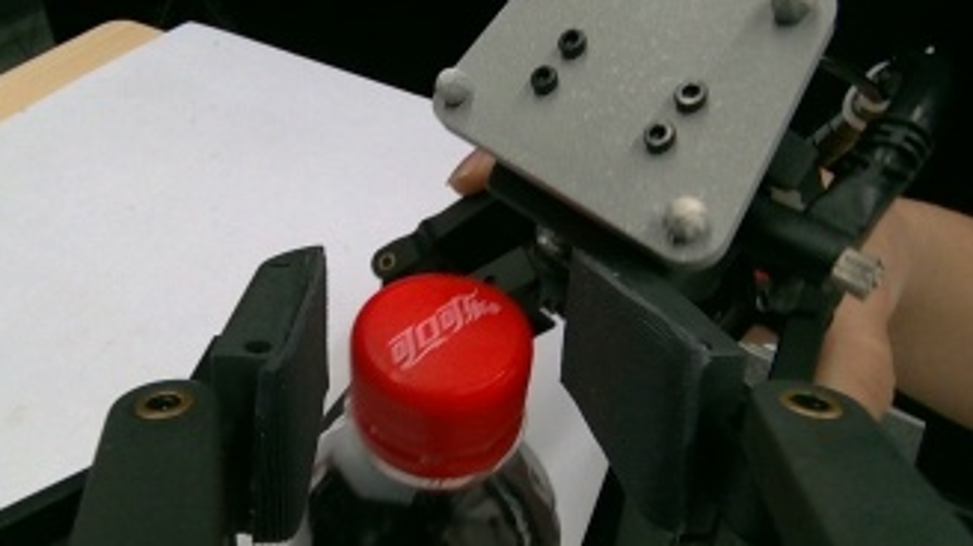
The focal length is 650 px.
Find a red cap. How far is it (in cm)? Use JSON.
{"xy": [440, 333], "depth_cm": 10.8}
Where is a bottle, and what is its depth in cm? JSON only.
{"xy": [428, 538], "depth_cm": 12.6}
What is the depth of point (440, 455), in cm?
10.4
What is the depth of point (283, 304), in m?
0.094
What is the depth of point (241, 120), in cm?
51.1
